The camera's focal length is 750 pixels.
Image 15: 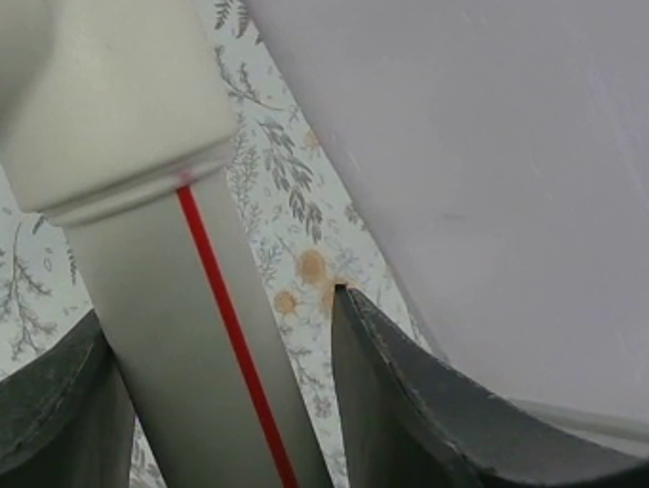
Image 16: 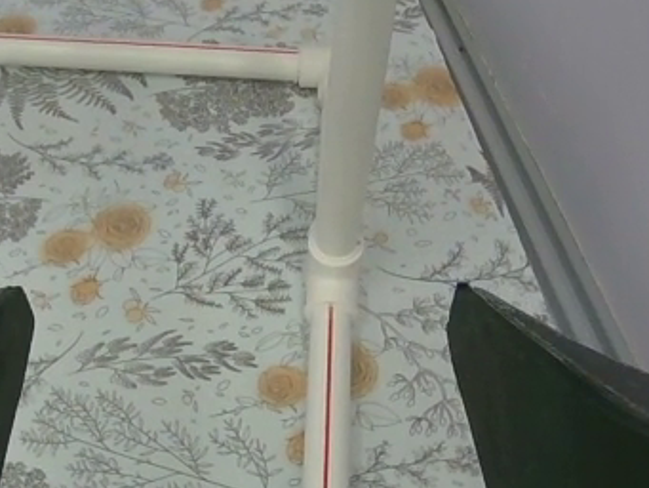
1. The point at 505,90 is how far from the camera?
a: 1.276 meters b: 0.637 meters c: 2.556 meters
b
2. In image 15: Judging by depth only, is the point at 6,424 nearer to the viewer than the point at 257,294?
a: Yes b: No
a
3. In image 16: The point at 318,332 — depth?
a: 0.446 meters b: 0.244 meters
a
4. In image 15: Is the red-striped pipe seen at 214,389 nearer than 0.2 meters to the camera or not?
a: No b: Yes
b
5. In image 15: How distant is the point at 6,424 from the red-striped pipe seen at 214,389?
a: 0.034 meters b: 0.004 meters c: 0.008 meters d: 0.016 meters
a
